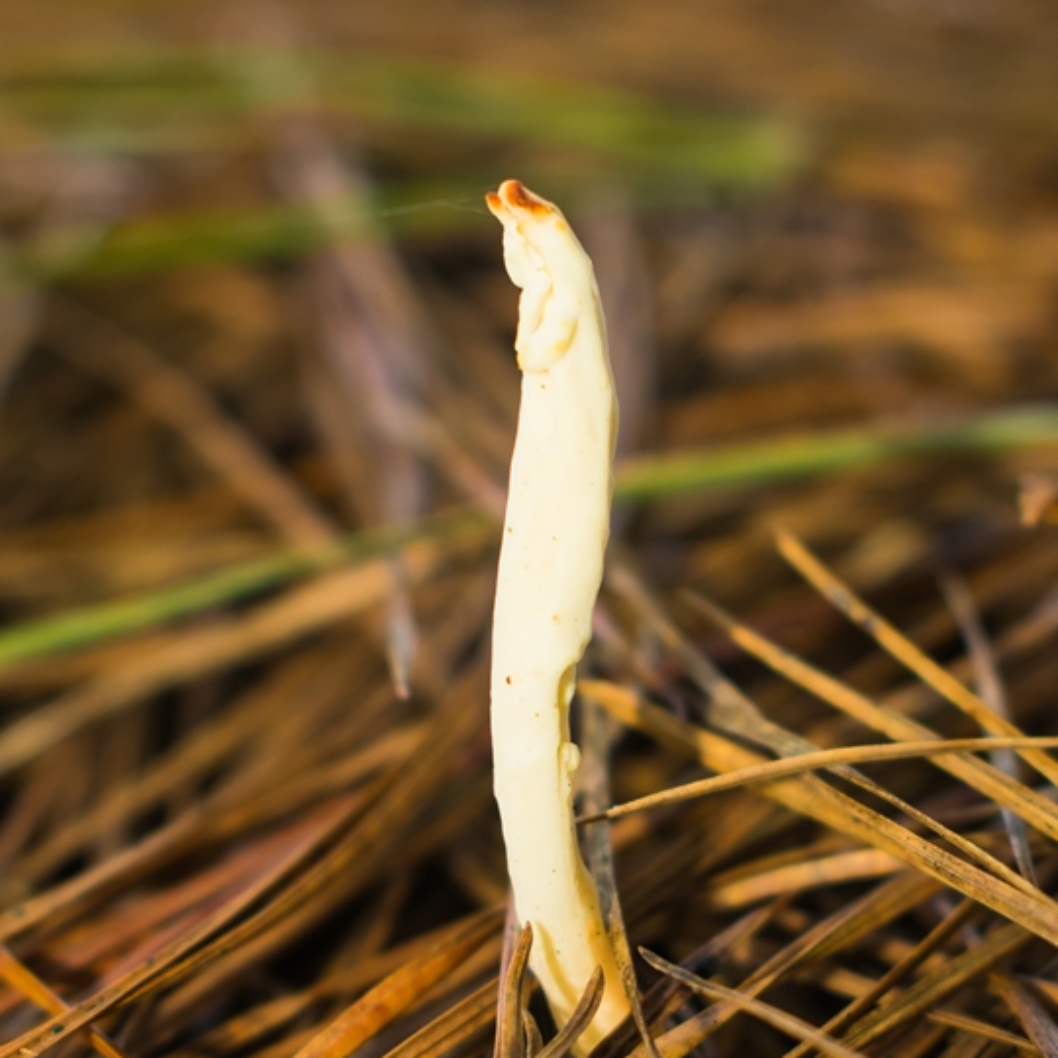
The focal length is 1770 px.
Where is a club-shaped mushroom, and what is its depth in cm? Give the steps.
Location: (553, 596)
Edges: (547, 202), (582, 1049)
Apparent size = √((582 − 547)² + (1049 − 202)²) = 848 px
True size ≈ 4.3 cm
Distance from the camera = focal length × true size ÷ apparent size = 1770 × 4.3 ÷ 848 = 9.0 cm
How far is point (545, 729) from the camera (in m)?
0.092
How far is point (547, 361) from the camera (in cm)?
8.6
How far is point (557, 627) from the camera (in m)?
0.091
